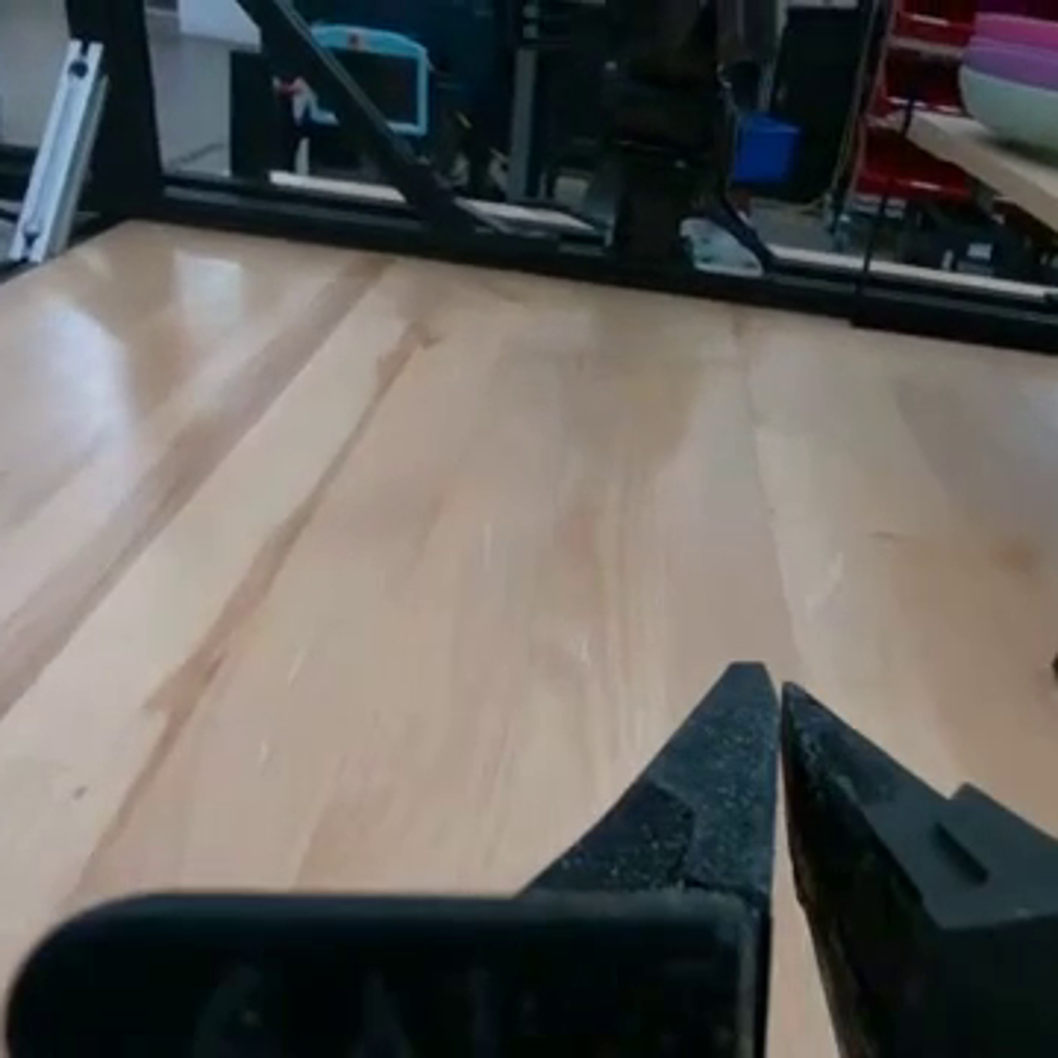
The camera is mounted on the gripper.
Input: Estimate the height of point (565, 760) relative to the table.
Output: 0.000 metres
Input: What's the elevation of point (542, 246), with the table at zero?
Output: 0.018 metres
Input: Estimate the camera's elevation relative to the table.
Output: 0.203 metres
